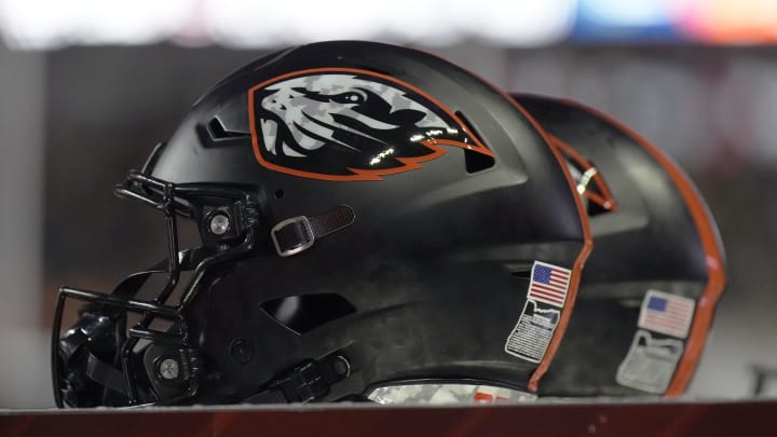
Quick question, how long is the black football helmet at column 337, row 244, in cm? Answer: roughly 31.9 centimeters
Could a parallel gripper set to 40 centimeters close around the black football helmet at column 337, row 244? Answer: yes
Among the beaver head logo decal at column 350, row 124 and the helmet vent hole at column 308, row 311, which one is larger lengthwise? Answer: the beaver head logo decal
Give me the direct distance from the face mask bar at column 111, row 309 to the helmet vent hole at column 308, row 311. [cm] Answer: roughly 13.6 centimeters
